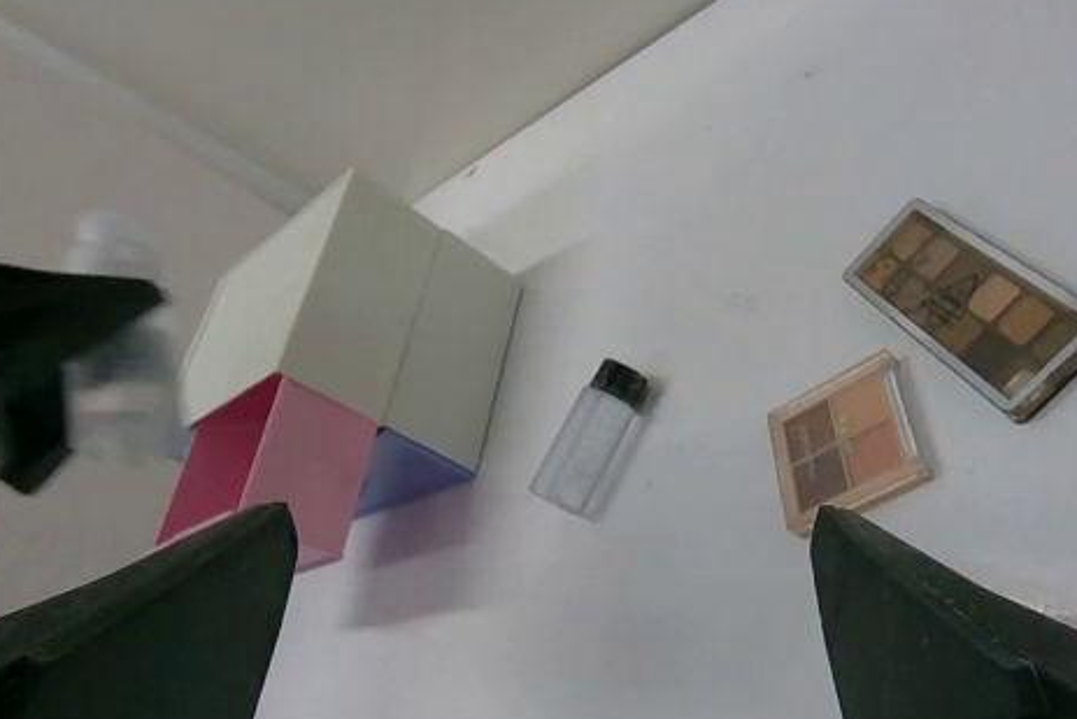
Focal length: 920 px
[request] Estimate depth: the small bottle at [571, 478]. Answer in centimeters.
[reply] About 52.1 cm
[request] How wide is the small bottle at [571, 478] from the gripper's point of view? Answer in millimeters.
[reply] About 32 mm
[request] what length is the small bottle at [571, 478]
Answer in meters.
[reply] About 0.088 m
